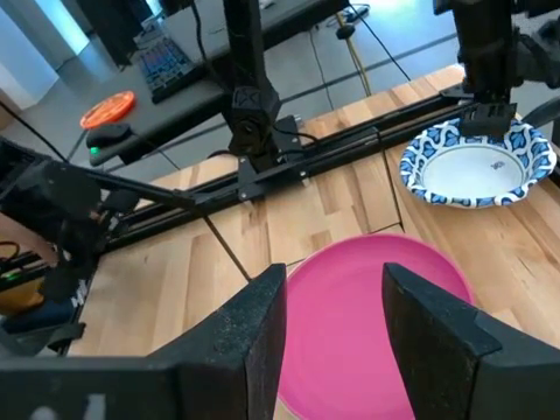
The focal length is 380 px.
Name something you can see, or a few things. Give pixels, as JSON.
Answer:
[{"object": "magenta plate", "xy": [376, 305]}]

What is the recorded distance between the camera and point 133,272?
651 millimetres

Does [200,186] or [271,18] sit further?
[271,18]

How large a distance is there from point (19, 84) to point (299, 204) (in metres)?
5.491

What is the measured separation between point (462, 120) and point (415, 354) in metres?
0.435

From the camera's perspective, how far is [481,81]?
1.462ft

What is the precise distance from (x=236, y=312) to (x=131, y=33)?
17.994 ft

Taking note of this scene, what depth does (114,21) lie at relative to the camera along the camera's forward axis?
4.579 metres

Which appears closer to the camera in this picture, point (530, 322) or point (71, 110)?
point (530, 322)

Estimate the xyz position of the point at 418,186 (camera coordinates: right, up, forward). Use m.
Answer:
(0.183, 0.031, 0.488)

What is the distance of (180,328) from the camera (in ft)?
1.731

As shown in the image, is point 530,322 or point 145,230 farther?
point 145,230

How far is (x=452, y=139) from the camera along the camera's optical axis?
0.550 meters

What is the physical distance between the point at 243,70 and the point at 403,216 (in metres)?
0.298

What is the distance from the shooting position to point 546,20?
42.0 cm

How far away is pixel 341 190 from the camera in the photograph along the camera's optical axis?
1.963ft

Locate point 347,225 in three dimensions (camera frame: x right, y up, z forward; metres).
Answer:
(0.098, -0.023, 0.543)

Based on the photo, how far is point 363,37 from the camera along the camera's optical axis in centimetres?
304.1
